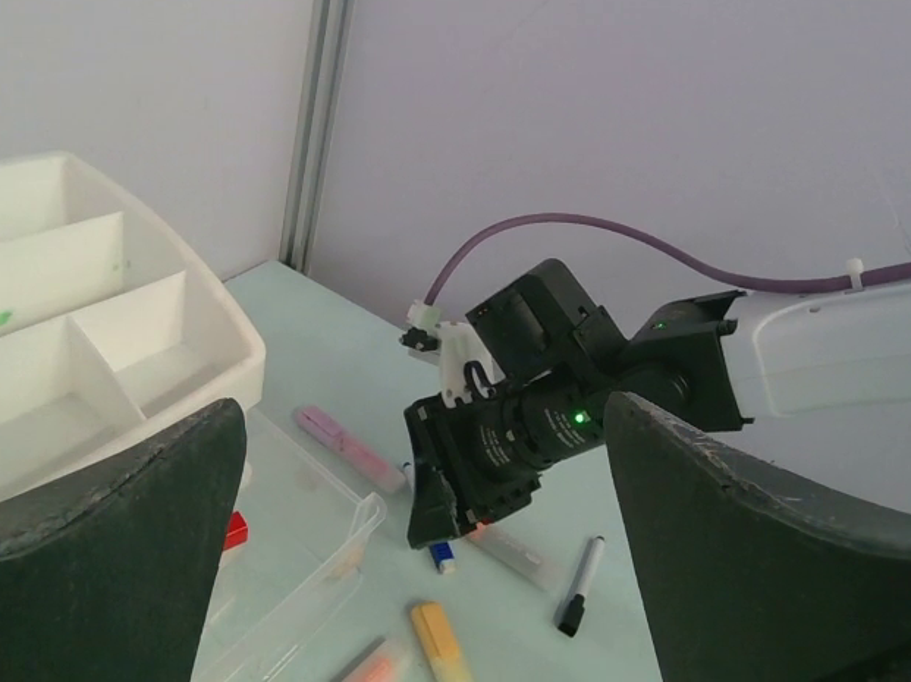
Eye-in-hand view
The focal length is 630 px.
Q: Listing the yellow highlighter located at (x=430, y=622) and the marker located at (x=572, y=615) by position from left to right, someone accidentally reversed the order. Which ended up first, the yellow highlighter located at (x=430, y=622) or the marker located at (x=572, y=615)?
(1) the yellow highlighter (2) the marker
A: 2
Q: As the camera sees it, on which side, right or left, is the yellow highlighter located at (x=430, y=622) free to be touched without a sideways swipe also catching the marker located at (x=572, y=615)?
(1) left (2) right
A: 1
